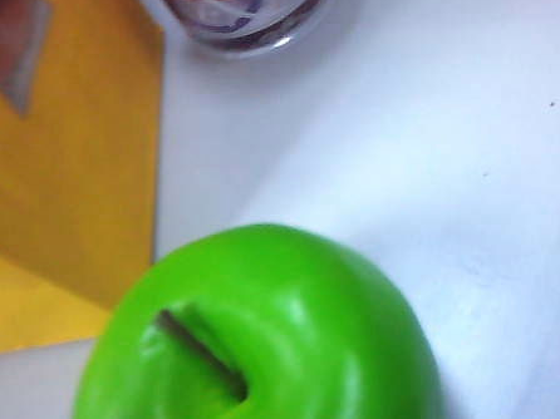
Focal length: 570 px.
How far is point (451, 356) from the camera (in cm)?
16.7
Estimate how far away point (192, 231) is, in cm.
21.6
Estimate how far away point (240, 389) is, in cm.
11.3
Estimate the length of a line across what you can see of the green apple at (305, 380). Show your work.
Actual size ≈ 7.7 cm
Edges: (80, 380), (438, 380)
Apparent size = 438 - 80 = 358 px
